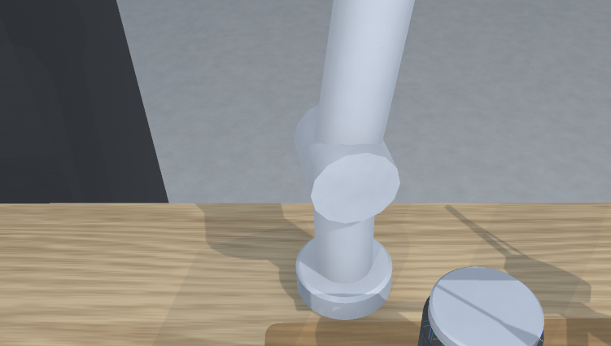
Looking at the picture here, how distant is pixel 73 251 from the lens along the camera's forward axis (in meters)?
0.670

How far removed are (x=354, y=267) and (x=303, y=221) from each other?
14.8 cm

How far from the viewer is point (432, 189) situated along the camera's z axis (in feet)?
6.754

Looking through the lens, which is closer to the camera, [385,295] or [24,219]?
[385,295]

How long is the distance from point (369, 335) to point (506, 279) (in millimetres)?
175

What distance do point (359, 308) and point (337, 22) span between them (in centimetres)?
28.9

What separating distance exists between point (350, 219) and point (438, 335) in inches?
5.03

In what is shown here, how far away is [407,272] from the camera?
24.73 inches

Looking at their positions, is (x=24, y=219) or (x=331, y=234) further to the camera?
(x=24, y=219)

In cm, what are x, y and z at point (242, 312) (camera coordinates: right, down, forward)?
(-6.6, 14.5, 59.5)

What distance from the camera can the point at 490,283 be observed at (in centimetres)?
43.7

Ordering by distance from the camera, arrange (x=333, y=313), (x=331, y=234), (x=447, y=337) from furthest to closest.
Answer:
(x=333, y=313), (x=331, y=234), (x=447, y=337)

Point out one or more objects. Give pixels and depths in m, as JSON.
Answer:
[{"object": "jar", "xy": [480, 324], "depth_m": 0.410}]

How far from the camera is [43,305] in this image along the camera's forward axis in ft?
2.003

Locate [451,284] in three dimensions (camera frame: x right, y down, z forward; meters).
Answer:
(0.111, 0.085, 0.438)

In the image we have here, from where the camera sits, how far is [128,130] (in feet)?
4.612

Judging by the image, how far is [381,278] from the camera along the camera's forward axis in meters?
0.578

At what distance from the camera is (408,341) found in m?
0.560
